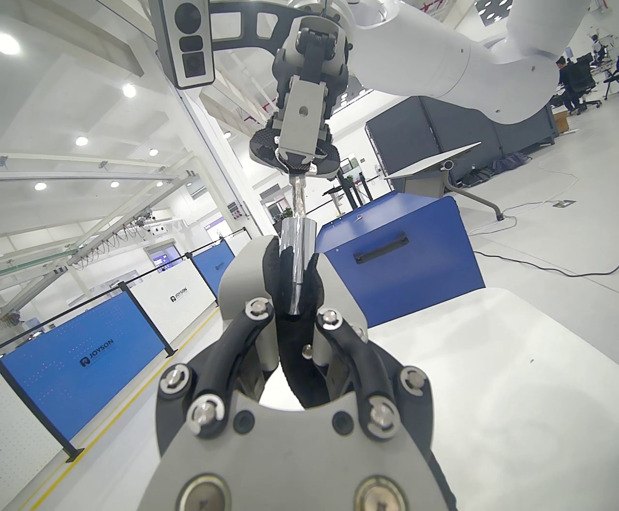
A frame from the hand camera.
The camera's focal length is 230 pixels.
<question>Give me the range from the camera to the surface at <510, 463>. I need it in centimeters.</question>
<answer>22.7 cm.</answer>
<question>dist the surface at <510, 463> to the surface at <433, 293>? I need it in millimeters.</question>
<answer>417 mm.</answer>
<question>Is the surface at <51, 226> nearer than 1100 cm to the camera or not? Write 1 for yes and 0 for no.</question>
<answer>1</answer>
